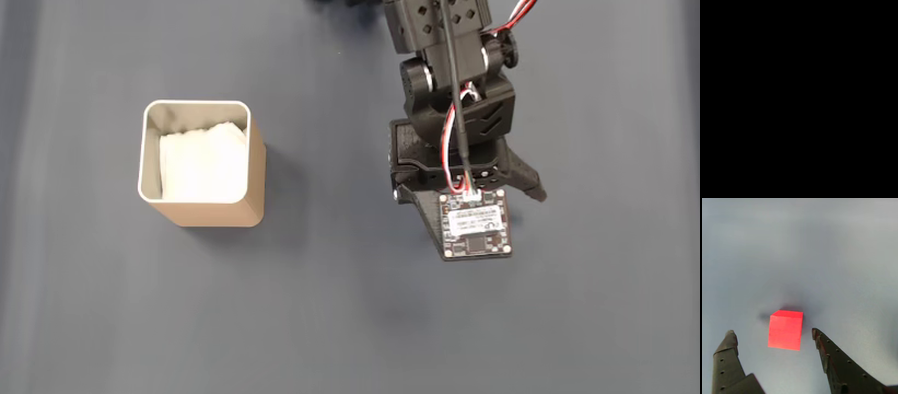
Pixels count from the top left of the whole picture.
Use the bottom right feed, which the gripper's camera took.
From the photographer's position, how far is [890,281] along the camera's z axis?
0.519 feet

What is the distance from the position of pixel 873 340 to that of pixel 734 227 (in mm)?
281

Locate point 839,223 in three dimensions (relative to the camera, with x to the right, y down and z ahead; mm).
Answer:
(60, -108, 153)

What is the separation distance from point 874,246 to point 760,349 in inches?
9.51

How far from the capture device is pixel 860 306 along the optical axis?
6.29 inches

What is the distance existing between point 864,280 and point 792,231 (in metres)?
0.13

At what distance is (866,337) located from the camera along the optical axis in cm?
16.3

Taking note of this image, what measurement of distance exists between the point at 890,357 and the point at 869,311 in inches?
3.29

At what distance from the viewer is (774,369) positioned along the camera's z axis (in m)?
0.16

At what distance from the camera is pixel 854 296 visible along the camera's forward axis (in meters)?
0.16

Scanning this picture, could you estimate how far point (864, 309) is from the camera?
6.30 inches

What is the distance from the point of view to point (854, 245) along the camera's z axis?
15.6 centimetres

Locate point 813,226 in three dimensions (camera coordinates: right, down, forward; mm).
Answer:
(20, -105, 153)

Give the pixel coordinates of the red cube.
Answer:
[785, 330]

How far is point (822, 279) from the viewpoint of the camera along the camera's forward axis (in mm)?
158
